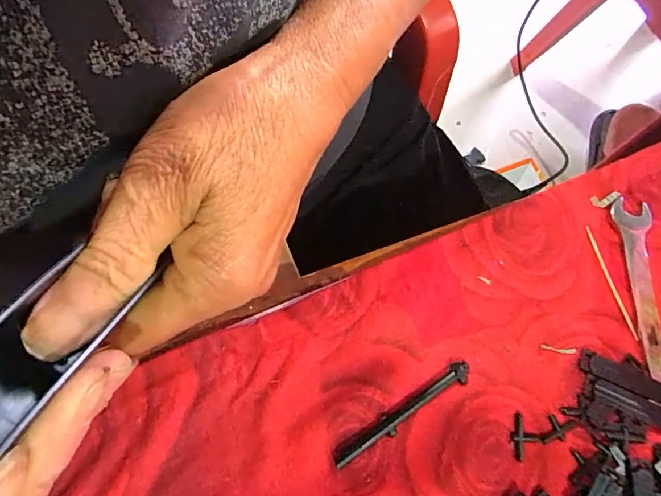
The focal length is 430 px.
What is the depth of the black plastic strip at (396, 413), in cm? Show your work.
Edges: (333, 462), (468, 365)
Actual size ≈ 8.3 cm
Size in pixels = √((468 − 333)² + (462 − 365)²) = 166 px
Depth = focal length × actual size ÷ size in pixels = 430 × 8.3 ÷ 166 = 21.5 cm
